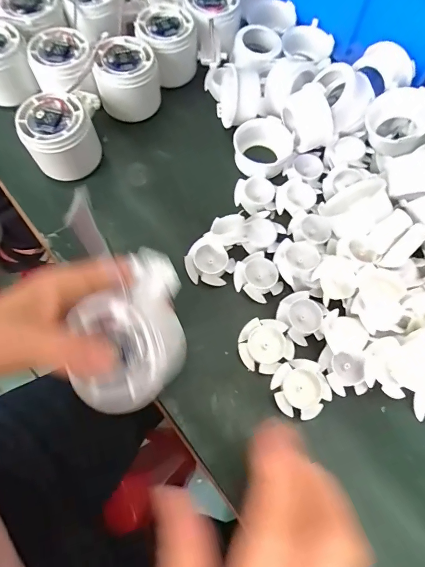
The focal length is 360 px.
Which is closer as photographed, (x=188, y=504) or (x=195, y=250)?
(x=188, y=504)

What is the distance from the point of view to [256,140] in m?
0.352

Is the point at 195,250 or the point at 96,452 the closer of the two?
the point at 195,250

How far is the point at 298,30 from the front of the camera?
386 mm

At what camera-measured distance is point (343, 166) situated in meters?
0.322

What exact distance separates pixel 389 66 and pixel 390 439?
0.310m

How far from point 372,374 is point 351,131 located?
22.0cm

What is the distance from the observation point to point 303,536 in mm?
143

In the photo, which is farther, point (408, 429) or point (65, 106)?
point (65, 106)

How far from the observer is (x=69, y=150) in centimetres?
29.5

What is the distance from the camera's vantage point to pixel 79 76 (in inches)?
12.64

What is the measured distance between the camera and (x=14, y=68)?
31.7cm

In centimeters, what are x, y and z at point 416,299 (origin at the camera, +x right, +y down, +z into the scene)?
(15.3, 1.2, 26.9)

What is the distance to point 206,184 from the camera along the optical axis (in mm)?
377

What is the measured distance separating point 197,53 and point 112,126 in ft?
0.375

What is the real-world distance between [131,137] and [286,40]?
202mm

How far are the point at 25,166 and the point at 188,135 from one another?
16.7 centimetres

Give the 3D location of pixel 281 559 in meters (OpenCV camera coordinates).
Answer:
(0.026, 0.104, 0.138)

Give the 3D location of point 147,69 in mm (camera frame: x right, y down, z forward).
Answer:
(-58, -192, 322)

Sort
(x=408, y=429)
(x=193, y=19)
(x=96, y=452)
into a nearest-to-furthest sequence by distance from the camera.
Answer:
(x=408, y=429) → (x=193, y=19) → (x=96, y=452)

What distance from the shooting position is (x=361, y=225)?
27.4 cm

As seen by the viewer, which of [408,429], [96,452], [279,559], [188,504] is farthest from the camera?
[96,452]
